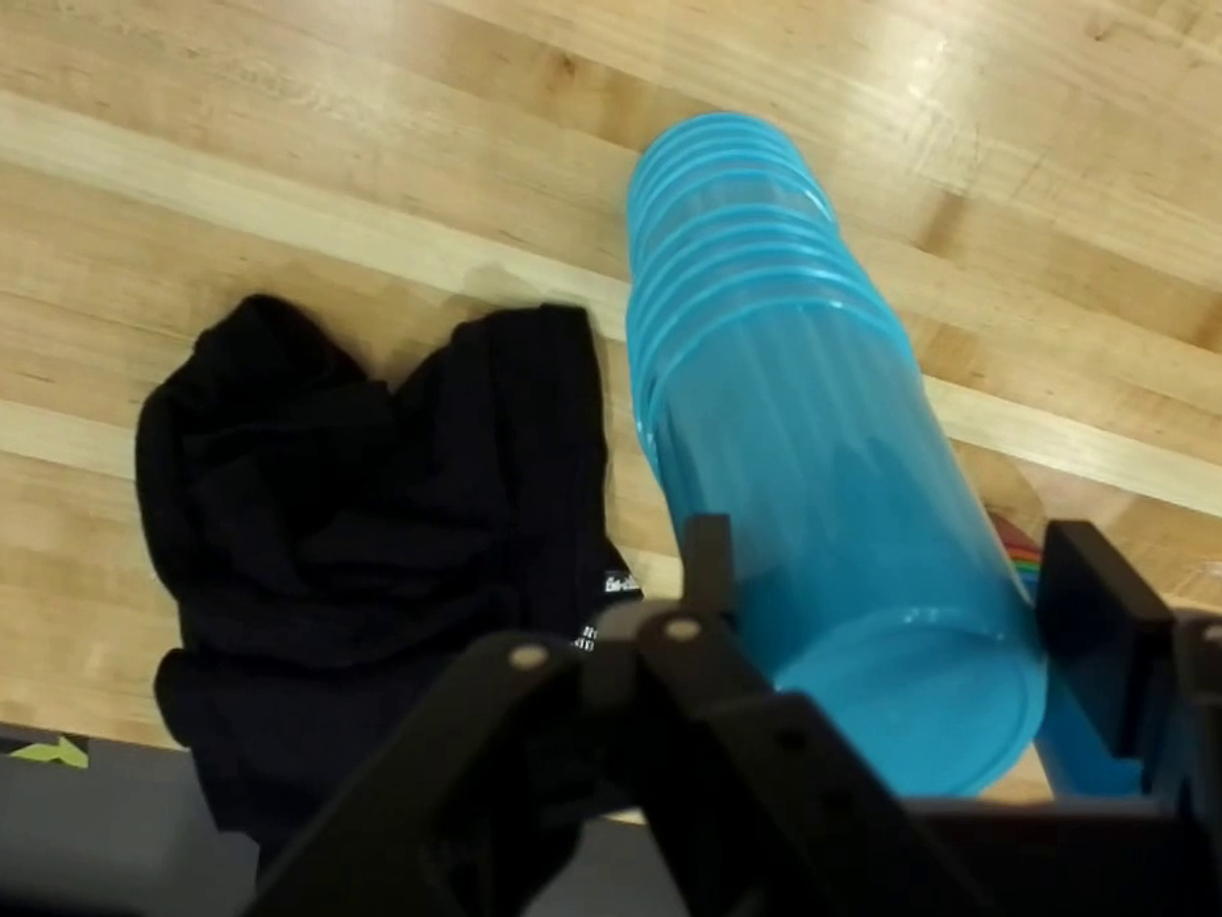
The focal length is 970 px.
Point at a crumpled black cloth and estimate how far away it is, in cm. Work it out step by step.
Position in the image: (403, 514)
Edge pixels: (170, 594), (604, 517)
Apparent span = sqrt((604 - 170)^2 + (594 - 517)^2) = 441 px
True span ≈ 16.7 cm
Depth = focal length * true span / apparent span = 970 * 16.7 / 441 = 36.7 cm
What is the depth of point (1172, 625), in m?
0.129
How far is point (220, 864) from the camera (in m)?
2.038
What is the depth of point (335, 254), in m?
0.382
